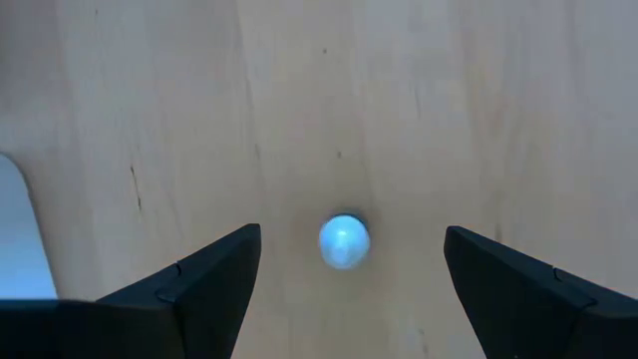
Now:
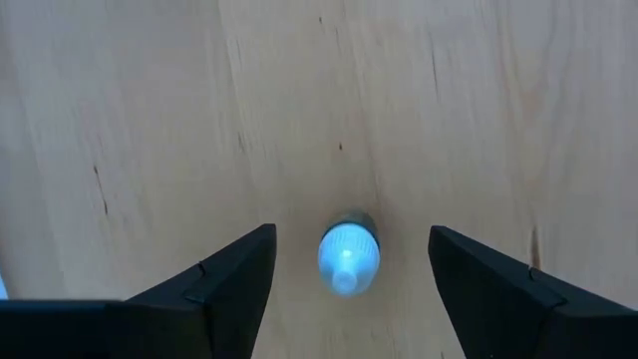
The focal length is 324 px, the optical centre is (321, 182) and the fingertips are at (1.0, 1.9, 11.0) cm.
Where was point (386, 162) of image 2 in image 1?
[377, 167]
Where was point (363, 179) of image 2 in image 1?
[357, 182]
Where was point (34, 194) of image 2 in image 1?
[78, 189]
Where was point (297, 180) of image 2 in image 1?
[301, 182]
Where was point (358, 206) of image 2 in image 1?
[352, 203]
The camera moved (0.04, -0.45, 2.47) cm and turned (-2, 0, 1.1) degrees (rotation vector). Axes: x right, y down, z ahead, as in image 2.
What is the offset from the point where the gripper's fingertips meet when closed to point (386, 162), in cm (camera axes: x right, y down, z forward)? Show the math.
Same point in image 1: (377, 167)
Lens distortion: small
With the camera's turn undone = (377, 167) rotated by (2, 0, -1.1) degrees = (377, 155)
Shift in x = 377 − 386 = -9 px, too small to triangulate
Depth ≈ 11.9 cm
Right of the camera = (x − centre x) × depth ÷ focal length = (386 − 321) × 11.9 ÷ 324 = 2.4 cm
Down from the camera = (y − centre y) × depth ÷ focal length = (162 − 182) × 11.9 ÷ 324 = -0.7 cm
Offset = (right, down, depth) − fingertips = (2.4, -0.7, 11.9) − (1.0, 1.9, 11.0) = (1.4, -2.6, 0.9) cm
Would closing now pinch that exact spot? no
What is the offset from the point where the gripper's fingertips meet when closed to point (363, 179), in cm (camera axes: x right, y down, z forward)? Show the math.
Same point in image 1: (357, 182)
Lens distortion: small
With the camera's turn undone = (357, 182) rotated by (2, 0, -1.1) degrees = (357, 170)
Shift in y = 170 − 179 = -9 px, too small to triangulate
Depth ≈ 12.1 cm
Right of the camera = (x − centre x) × depth ÷ focal length = (363 − 321) × 12.1 ÷ 324 = 1.6 cm
Down from the camera = (y − centre y) × depth ÷ focal length = (179 − 182) × 12.1 ÷ 324 = -0.1 cm
Offset = (right, down, depth) − fingertips = (1.6, -0.1, 12.1) − (1.0, 1.9, 11.0) = (0.6, -2.0, 1.1) cm
Would closing now pinch that exact spot? no
